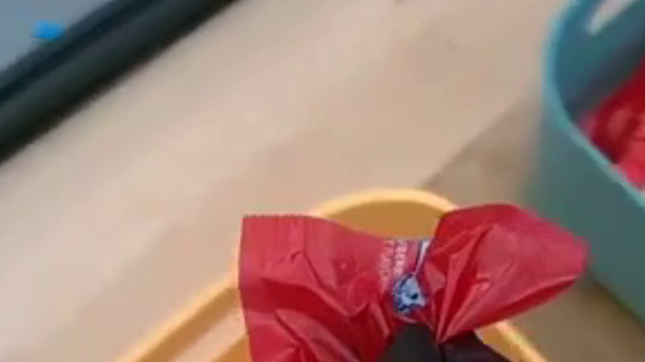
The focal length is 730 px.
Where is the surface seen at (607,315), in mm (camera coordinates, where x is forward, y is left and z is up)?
(248, -101, -48)

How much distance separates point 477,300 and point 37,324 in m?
0.20

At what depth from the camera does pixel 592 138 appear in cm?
25.7

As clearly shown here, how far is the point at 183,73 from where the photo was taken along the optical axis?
0.972 feet

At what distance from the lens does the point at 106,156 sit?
0.28 meters

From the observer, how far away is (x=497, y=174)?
27.5cm

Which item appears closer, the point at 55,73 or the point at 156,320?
the point at 156,320

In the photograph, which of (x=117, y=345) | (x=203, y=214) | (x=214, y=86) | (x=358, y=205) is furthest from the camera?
(x=214, y=86)

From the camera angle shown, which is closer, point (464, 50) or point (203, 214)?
point (203, 214)

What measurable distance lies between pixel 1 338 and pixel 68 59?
0.340ft

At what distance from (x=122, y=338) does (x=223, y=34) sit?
0.419ft

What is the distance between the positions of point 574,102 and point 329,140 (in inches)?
3.60

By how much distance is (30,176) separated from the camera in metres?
0.28

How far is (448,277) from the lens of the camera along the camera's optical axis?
102 mm

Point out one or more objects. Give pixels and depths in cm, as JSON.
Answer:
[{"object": "red candy packet", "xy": [371, 282], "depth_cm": 10.5}]

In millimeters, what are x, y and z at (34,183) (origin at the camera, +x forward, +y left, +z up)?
(275, 104, -1)

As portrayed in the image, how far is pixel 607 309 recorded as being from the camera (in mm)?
249

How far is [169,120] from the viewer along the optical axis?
0.941 ft
